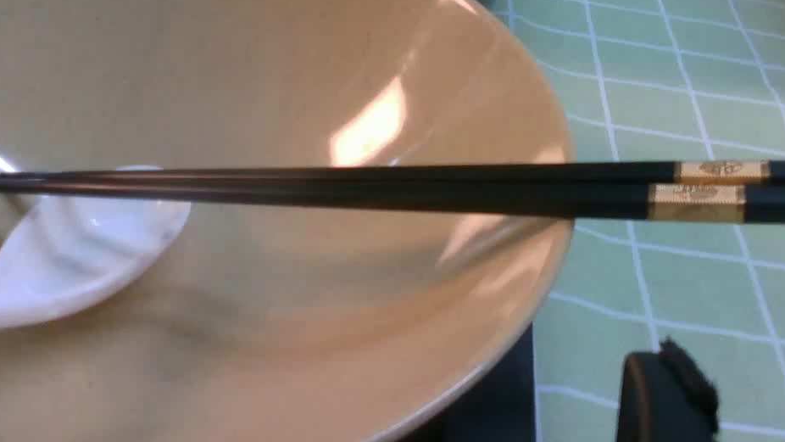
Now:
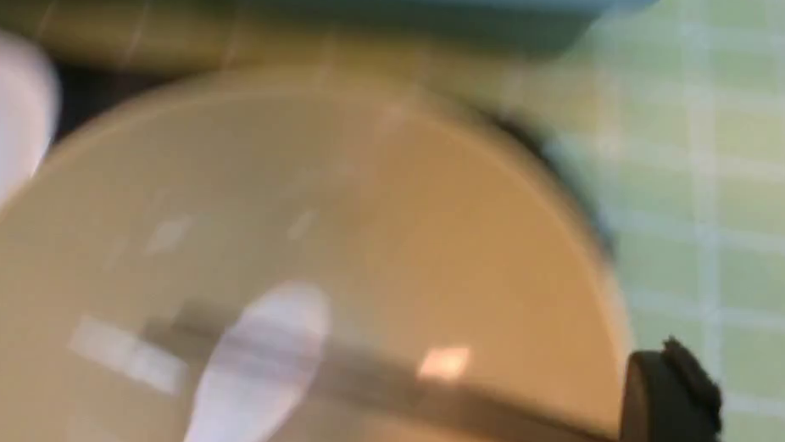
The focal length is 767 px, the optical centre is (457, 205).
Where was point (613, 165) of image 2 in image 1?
hidden
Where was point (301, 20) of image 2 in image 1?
out of view
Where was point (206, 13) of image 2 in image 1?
out of view
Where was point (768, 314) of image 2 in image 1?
[689, 230]
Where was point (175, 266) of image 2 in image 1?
[5, 99]
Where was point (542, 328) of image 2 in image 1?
[460, 118]
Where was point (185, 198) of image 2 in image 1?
[34, 10]
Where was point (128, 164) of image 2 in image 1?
out of view
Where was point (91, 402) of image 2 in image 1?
out of view
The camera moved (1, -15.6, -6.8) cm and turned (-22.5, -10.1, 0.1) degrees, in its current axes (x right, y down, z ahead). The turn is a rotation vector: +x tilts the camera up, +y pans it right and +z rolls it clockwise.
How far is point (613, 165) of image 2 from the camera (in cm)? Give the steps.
Match in image 1: hidden, so can't triangulate
Estimated depth ≈ 36.9 cm
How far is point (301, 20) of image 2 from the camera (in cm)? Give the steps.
Match in image 1: out of view, so can't triangulate
Estimated depth ≈ 39.6 cm
